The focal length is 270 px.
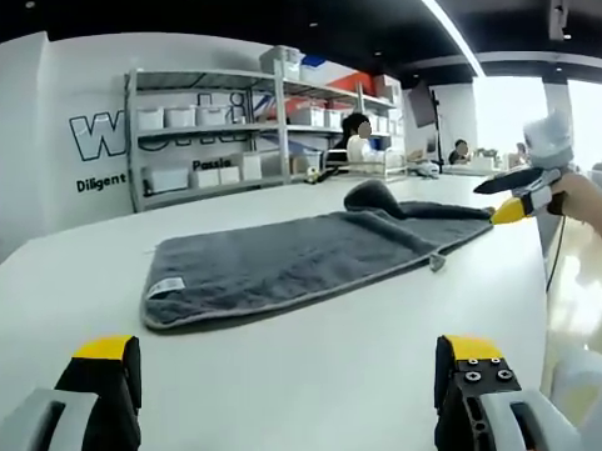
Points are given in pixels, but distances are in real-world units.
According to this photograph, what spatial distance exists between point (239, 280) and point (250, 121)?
10.126ft

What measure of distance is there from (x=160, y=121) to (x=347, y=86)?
3.587 metres

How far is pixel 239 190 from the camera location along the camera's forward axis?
299.2cm

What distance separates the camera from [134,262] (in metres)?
0.392

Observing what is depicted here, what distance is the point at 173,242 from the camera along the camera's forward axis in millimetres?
470

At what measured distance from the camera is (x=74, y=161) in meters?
1.760

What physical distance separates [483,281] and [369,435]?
0.792 ft

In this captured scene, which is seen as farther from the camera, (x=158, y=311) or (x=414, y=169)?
(x=414, y=169)

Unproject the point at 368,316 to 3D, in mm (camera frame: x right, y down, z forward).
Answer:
(64, 85, 233)

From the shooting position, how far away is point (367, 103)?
13.410 ft

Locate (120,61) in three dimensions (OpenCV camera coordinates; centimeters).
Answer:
(-182.7, -170.6, 186.5)

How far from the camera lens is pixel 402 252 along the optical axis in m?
0.361

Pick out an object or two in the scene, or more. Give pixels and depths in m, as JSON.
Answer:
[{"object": "white counter", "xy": [294, 425], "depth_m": 0.124}]

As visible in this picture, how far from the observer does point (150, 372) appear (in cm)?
15.9

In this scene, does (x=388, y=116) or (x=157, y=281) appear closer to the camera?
(x=157, y=281)

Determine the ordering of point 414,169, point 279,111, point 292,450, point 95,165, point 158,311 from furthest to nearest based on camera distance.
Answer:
point 279,111 > point 95,165 > point 414,169 > point 158,311 > point 292,450

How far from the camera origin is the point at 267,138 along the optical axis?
10.515 ft

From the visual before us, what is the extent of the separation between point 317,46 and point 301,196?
3.573 m
